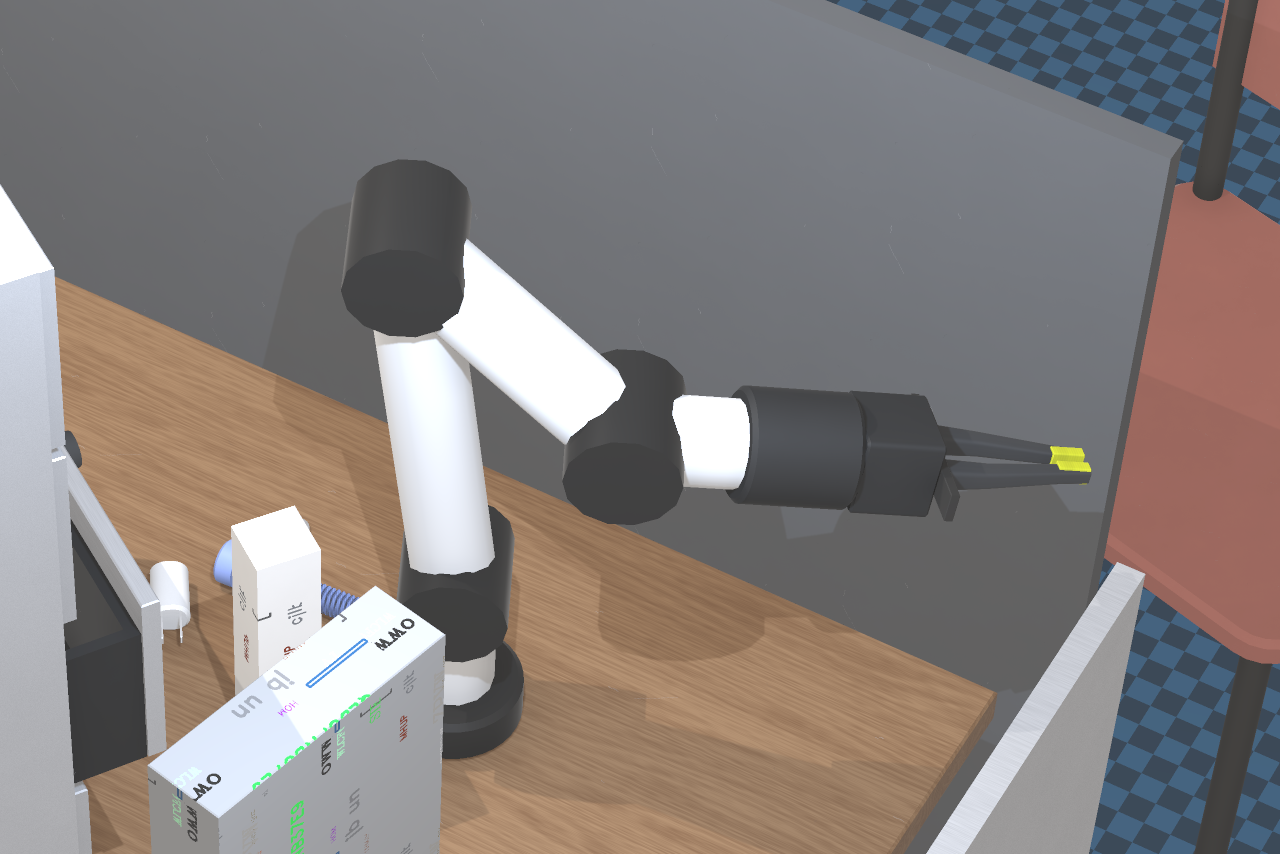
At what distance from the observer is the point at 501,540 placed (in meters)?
2.766

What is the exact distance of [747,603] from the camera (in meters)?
2.938

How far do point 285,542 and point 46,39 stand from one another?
0.640 m

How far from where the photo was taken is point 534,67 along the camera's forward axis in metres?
2.931

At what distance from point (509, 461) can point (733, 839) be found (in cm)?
51.1

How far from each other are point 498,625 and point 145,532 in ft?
1.097

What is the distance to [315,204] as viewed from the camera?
10.300ft

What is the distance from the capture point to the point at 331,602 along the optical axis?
288.9 cm

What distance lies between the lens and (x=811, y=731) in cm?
286.2

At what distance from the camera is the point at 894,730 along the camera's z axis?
2.866 meters

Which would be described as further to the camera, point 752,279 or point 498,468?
point 498,468

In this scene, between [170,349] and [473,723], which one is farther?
[170,349]

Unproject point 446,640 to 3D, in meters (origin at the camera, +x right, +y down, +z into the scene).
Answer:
(-0.124, 0.137, 2.752)

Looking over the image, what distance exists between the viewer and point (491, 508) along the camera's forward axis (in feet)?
9.099

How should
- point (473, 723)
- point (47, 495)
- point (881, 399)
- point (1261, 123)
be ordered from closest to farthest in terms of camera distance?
point (47, 495), point (881, 399), point (473, 723), point (1261, 123)

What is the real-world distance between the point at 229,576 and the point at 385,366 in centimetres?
35.2

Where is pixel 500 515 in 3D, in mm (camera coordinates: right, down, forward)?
(-90, 57, 2778)
